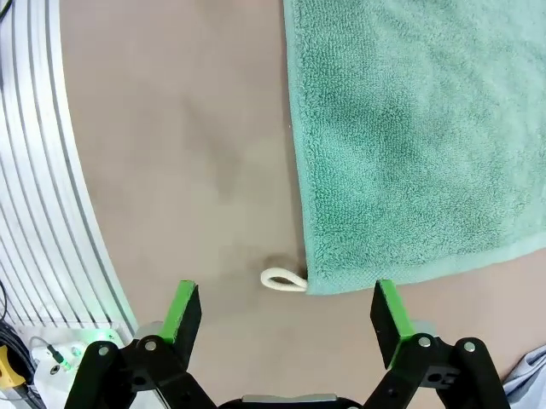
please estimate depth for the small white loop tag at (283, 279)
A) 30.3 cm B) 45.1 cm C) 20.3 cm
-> C)
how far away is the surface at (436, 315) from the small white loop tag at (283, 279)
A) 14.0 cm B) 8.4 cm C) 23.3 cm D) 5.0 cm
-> A)
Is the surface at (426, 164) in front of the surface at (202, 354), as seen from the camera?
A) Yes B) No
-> A)
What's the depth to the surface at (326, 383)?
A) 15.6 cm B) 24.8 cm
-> B)
